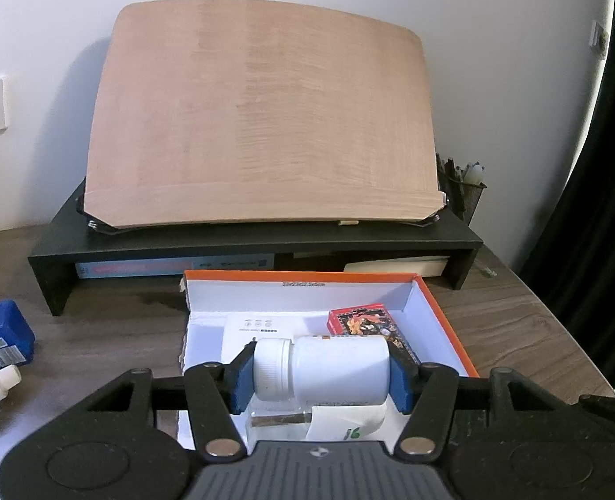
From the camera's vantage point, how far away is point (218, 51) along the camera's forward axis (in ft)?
0.982

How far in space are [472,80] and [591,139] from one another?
0.347m

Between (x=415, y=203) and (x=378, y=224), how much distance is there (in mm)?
52

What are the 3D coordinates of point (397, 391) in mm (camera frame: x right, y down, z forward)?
(32, 50, 107)

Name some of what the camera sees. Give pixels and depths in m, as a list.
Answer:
- ribbed screw cap (271, 370): 0.119 m

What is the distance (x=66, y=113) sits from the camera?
34.2 cm

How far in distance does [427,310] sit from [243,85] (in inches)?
11.45

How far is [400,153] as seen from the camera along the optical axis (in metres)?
0.356

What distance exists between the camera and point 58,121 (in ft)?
1.125

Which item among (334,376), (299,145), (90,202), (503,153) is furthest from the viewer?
(503,153)

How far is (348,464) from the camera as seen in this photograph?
0.174 ft

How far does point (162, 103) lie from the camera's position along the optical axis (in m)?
0.286

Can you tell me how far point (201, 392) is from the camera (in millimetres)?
84

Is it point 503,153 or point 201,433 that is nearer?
point 201,433

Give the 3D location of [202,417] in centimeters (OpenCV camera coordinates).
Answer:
(-2.6, 4.0, 7.1)

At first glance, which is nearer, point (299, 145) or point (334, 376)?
point (334, 376)

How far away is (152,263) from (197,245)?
94mm

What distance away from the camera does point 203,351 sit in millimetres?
265
